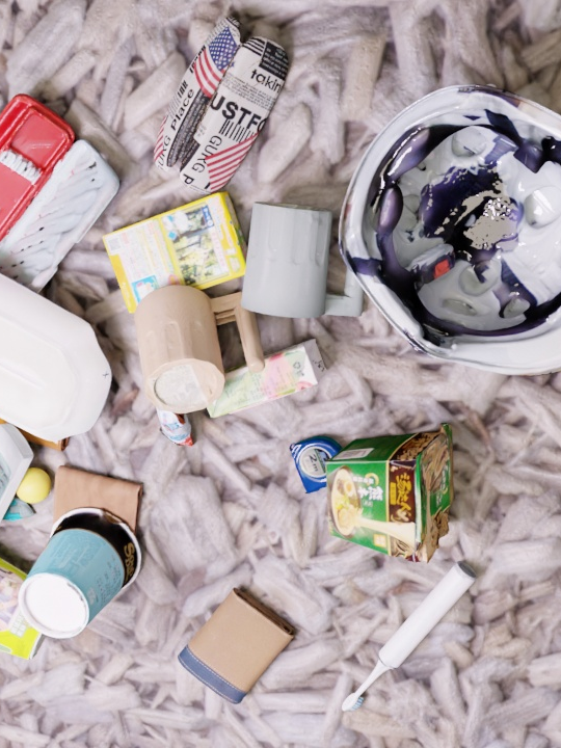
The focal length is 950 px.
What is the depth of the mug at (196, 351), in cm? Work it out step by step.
Edges: (137, 349), (262, 349)
Real span ≈ 12.4 cm
Apparent span = 262 - 137 = 125 px
Distance from the camera = focal length · real span / apparent span = 950 · 12.4 / 125 = 94.2 cm
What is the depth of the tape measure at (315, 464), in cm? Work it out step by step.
Edges: (305, 438), (324, 487)
Real span ≈ 5.5 cm
Apparent span = √((324 - 305)² + (487 - 438)²) = 53 px
Distance from the camera = focal length · real span / apparent span = 950 · 5.5 / 53 = 98.6 cm
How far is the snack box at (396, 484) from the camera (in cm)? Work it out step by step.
Edges: (419, 432), (419, 562)
Real span ≈ 12.9 cm
Apparent span = 562 - 432 = 130 px
Distance from the camera = focal length · real span / apparent span = 950 · 12.9 / 130 = 94.3 cm
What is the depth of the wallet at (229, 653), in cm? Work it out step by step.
Edges: (267, 606), (204, 685)
Real span ≈ 11.3 cm
Apparent span = √((267 - 204)² + (685 - 606)²) = 101 px
Distance from the camera = focal length · real span / apparent span = 950 · 11.3 / 101 = 106.3 cm
